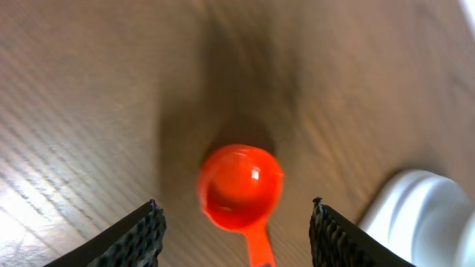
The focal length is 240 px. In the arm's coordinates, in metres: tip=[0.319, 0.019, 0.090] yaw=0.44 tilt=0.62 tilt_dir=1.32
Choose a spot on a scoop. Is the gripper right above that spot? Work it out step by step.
Scoop: at (241, 175)
Going straight down, the gripper lands at: (182, 176)
Gap right in the image ≈ 0.050 m
Gap up in the image ≈ -0.001 m
Image right, in the arm's axes = (cos(yaw), sin(yaw)) = (cos(0.44), sin(0.44)) = (0.905, 0.426)
Image up, in the arm's axes = (-sin(yaw), cos(yaw)) = (-0.426, 0.905)
Move = gap right * image right + gap up * image up = 0.050 * (0.905, 0.426) + (-0.001) * (-0.426, 0.905) = (0.046, 0.020) m
New position = tip + move = (0.319, 0.019) + (0.046, 0.020) = (0.365, 0.039) m
Length of the move = sqrt(0.046^2 + 0.020^2) = 0.050 m
Lined up (within 0.02 m)? 0.050 >= 0.02, so no
